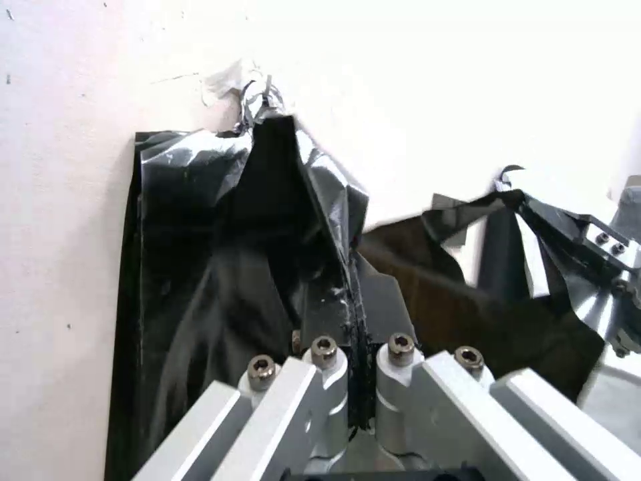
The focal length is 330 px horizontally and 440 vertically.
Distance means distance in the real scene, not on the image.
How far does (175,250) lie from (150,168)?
7.4cm

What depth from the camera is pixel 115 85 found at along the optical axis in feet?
1.12

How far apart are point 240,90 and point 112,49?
13.4 cm

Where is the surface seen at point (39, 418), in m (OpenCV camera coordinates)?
(-0.291, 0.134, 0.335)

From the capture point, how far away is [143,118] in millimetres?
354

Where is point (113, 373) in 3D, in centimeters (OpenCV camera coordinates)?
(-23.4, 10.7, 36.6)

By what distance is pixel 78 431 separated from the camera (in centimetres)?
35.8

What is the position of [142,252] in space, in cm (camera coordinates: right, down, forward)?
(-19.2, 0.5, 35.0)

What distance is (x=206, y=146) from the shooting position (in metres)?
0.36

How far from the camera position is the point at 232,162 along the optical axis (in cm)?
37.8

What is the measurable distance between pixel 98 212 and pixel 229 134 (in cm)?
15.3

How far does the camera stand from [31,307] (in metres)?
0.32

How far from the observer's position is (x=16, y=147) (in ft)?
0.98

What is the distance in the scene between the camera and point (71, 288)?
336mm

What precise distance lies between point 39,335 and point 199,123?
232mm

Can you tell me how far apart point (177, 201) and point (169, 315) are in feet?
0.33

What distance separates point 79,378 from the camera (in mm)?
352

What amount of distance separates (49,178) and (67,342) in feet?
0.42
